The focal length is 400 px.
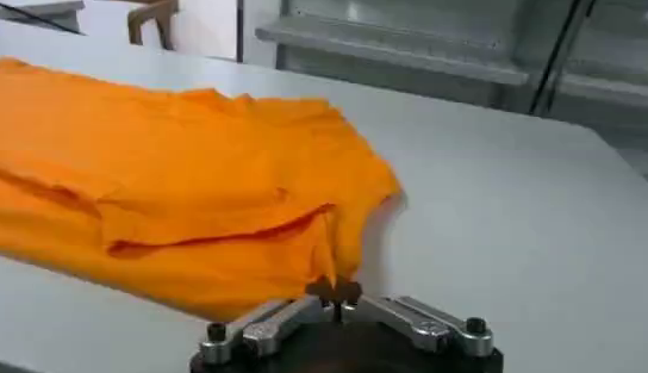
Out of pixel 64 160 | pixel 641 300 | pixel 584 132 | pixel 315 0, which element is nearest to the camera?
pixel 641 300

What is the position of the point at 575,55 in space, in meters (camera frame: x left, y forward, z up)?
(-0.797, 1.258, 0.413)

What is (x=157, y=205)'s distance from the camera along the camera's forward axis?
0.998 ft

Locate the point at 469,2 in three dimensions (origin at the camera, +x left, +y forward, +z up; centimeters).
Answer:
(-54.6, 150.2, 68.4)

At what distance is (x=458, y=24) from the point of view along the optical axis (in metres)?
1.542

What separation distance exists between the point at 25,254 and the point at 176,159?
152 mm

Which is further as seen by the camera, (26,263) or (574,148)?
(574,148)

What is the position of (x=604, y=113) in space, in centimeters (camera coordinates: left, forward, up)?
(-91.0, 128.1, 23.5)

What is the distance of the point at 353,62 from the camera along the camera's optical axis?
5.481ft

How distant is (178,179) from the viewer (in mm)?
340

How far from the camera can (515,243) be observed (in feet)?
1.085

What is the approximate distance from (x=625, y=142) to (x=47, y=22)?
1725 mm

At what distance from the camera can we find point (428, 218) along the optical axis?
34.8cm

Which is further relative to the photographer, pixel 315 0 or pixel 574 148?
pixel 315 0

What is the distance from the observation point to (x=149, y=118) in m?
0.448

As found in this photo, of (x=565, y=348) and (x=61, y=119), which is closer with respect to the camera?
(x=565, y=348)

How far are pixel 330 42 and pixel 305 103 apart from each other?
0.867m

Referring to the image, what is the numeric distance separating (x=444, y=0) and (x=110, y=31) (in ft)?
5.431

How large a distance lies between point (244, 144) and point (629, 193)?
0.437m

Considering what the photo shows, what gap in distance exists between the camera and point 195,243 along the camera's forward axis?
0.920 ft

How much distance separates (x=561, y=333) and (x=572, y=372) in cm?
3.1

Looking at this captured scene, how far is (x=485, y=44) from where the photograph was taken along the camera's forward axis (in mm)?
1553

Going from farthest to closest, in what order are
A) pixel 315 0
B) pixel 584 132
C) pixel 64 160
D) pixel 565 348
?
pixel 315 0, pixel 584 132, pixel 64 160, pixel 565 348
